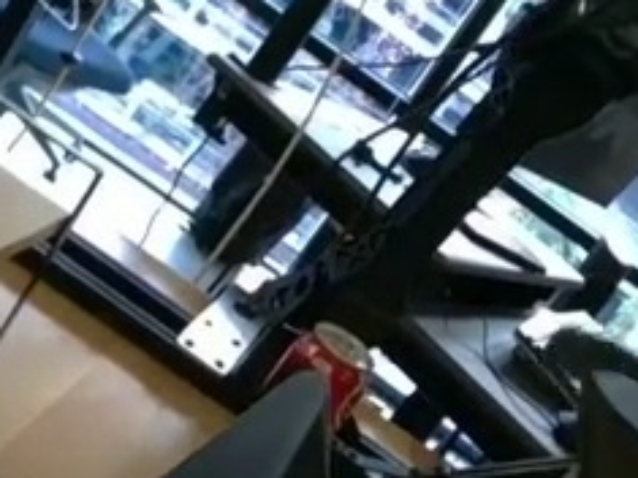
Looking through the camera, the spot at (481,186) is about 65.5 centimetres away.
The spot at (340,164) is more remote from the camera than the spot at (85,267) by 32.1 centimetres.
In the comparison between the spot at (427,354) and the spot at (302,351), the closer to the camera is the spot at (302,351).
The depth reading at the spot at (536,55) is 60.1 centimetres.
